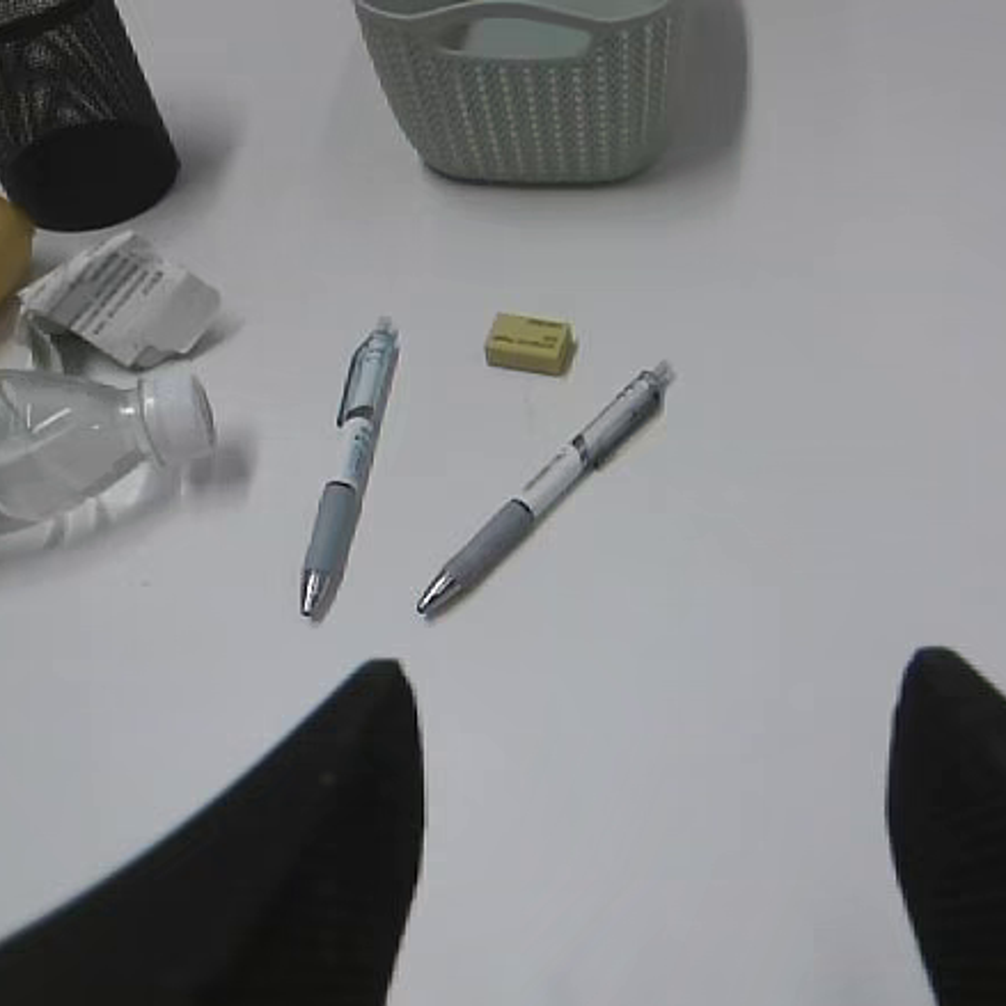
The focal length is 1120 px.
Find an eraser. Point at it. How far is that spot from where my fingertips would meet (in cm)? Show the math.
Where the fingertips would meet: at (660, 741), depth: about 12.1 cm
Eraser: at (537, 344), depth: about 46.1 cm
Forward = object depth - fingertip depth = 46.1 - 12.1 = 34.0 cm
Right of the fingertips: about -5.4 cm
Down from the fingertips: about -9.2 cm
Distance = sqrt(forward^2 + right^2 + down^2) = sqrt(34.0^2 + (-5.4)^2 + (-9.2)^2) = 35.6 cm
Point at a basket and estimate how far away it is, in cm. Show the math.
Location: (507, 90)
Edge pixels: (383, 91), (672, 91)
Span in the image = 672 - 383 = 289 px
Physical span: about 12.9 cm
Distance = focal length * physical span / span in the image = 1120 * 12.9 / 289 = 50.0 cm
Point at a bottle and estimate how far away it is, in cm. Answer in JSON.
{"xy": [28, 441], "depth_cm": 38.9}
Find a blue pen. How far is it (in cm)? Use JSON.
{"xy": [374, 365], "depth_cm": 45.8}
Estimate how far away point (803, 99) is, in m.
0.580
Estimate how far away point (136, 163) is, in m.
0.516
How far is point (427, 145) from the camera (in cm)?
52.5
